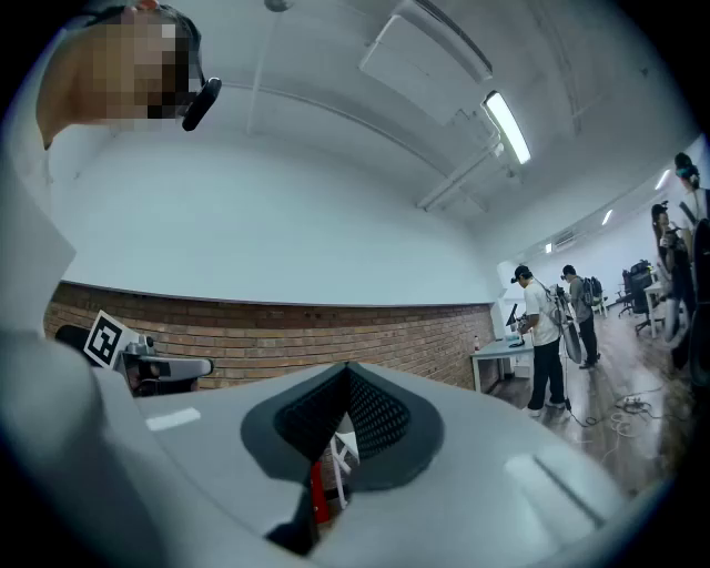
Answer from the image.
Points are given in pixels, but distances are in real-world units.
- Please compute the straight-line distance between point column 476, row 341 and point column 328, row 312. Round it.
- Around 2.0 meters
- Please compute the straight-line distance between point column 487, row 190 and point column 221, row 172. Round it.
- Around 3.5 meters
- Please compute the straight-line distance between point column 404, row 210 and point column 280, row 134. Round it.
- Around 1.6 meters
- i need the depth for point column 404, row 210
Round it.
- Around 1.9 meters
- In this image, is point column 476, row 341 over 3 meters away from the camera? Answer yes or no.
- No
- Point column 280, row 134 nearer to the lens than point column 221, row 172? Answer yes or no.
- No
